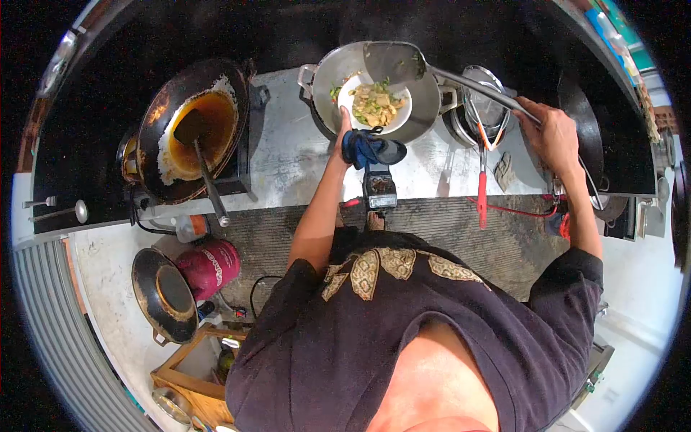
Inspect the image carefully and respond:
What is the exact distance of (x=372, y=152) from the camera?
415 millimetres

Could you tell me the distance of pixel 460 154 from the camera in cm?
78.2

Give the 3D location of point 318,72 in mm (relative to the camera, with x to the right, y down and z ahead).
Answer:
(-93, -424, 545)

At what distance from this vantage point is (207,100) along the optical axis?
52.0cm

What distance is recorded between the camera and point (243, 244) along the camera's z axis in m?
1.251

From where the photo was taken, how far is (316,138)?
74.4 cm

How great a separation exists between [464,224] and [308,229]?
1.322m

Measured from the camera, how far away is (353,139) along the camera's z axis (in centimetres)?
41.5

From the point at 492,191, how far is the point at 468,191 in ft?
0.402

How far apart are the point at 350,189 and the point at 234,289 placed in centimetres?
107.5

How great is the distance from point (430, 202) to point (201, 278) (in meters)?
1.450

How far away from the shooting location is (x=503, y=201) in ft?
4.498

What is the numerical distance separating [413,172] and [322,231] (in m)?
0.502

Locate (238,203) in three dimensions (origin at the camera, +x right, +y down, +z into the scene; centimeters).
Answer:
(-40.4, -5.0, 73.0)

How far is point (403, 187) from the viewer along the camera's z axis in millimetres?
780

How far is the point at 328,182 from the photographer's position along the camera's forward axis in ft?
1.419

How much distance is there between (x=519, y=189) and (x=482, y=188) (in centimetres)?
36.9

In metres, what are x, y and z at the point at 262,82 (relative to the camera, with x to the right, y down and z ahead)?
(-0.348, -0.536, 0.710)
